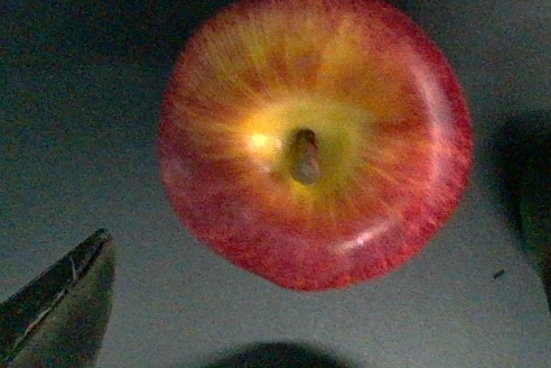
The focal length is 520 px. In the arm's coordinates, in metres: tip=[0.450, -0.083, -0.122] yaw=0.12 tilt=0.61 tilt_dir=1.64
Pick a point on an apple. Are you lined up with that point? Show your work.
Apple: at (315, 141)
Spot straight below the gripper: (319, 243)
Gap right in the picture: about -0.001 m
Gap up in the picture: about 0.022 m
Picture right, in the arm's axes = (cos(yaw), sin(yaw)) = (cos(0.12), sin(0.12)) = (0.993, 0.120)
Picture up, in the arm's axes = (-sin(yaw), cos(yaw)) = (-0.120, 0.993)
Move = gap right * picture right + gap up * picture up = -0.001 * (0.993, 0.120) + 0.022 * (-0.120, 0.993) = (-0.004, 0.022) m
Goal = tip + move = (0.450, -0.083) + (-0.004, 0.022) = (0.446, -0.061) m
Length of the move = sqrt((-0.004)^2 + 0.022^2) = 0.022 m
Lined up (within 0.02 m)? 0.022 >= 0.02, so no
